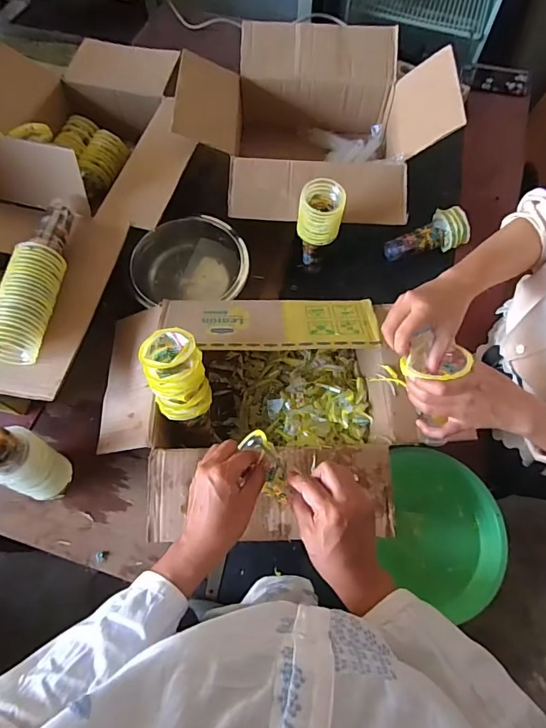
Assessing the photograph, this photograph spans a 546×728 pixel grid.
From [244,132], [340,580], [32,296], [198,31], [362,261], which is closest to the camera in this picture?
[340,580]

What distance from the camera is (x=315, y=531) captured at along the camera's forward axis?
0.431 metres

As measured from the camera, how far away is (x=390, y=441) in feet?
2.044

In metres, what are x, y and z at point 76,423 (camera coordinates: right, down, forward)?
(-0.341, 0.103, 0.756)

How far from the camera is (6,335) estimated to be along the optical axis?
24.18 inches

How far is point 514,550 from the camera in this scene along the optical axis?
4.352 ft

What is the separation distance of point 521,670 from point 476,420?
1.179m

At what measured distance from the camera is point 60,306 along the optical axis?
0.678m

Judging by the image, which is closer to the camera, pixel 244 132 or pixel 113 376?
pixel 113 376

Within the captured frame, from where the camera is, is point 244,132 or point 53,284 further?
point 244,132

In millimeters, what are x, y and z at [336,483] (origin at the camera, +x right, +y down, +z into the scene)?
(64, 121, 440)

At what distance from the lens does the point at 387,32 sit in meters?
0.893

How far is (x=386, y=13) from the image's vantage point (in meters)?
1.265

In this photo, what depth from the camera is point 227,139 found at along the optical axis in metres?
0.838

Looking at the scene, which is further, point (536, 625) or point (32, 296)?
point (536, 625)

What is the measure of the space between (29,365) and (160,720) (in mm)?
540

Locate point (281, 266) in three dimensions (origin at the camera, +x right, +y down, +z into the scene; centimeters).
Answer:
(1.7, -20.1, 90.2)

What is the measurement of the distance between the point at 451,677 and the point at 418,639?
36 millimetres

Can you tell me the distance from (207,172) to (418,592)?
90.1 centimetres

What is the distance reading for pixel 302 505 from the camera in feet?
1.490

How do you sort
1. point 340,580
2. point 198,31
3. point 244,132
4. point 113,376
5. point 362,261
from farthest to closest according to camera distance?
point 198,31 → point 244,132 → point 362,261 → point 113,376 → point 340,580

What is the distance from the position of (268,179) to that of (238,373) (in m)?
0.369

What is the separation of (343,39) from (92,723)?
3.604 ft
